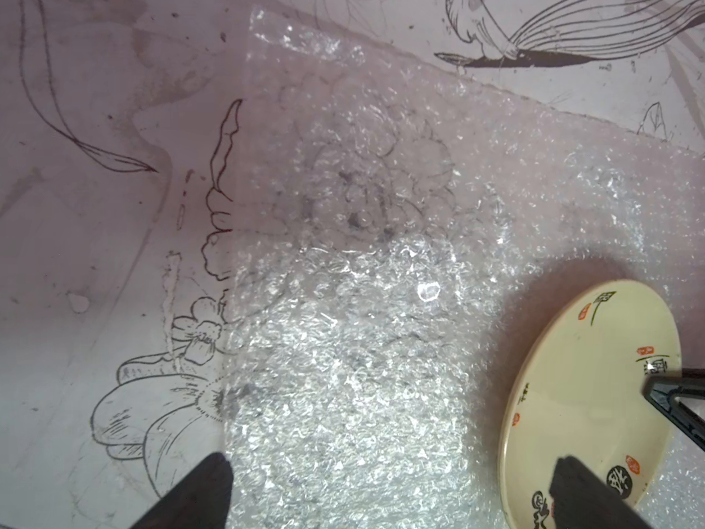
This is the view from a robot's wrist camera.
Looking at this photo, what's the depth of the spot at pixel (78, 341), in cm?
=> Approximately 13.9 cm.
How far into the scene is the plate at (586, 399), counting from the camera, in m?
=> The camera is 0.215 m from the plate at (586, 399).
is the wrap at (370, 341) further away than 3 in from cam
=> Yes
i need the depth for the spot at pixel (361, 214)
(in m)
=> Approximately 0.161 m.
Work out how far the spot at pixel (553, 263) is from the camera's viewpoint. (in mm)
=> The spot at pixel (553, 263) sits about 197 mm away.
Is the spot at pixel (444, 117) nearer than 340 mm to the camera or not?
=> Yes
